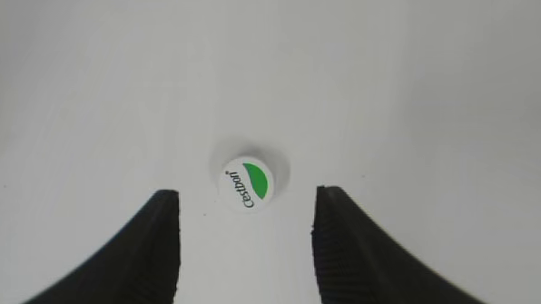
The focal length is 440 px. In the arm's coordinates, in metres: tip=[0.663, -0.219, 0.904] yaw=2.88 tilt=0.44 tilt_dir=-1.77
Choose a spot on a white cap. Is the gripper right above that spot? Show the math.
White cap: at (245, 180)
Where the gripper would land: (250, 181)
Offset right in the picture: about -0.002 m
Offset up in the picture: about 0.001 m
Picture right, in the arm's axes = (cos(yaw), sin(yaw)) = (cos(2.88), sin(2.88)) = (-0.966, 0.259)
Picture up, in the arm's axes = (-sin(yaw), cos(yaw)) = (-0.259, -0.966)
Move = offset right * picture right + offset up * picture up = -0.002 * (-0.966, 0.259) + 0.001 * (-0.259, -0.966) = (0.002, -0.001) m
Target = tip + move = (0.663, -0.219) + (0.002, -0.001) = (0.665, -0.220) m
Length of the move = sqrt(0.002^2 + (-0.001)^2) = 0.002 m
Lined up (within 0.02 m)? 0.002 < 0.02, so yes
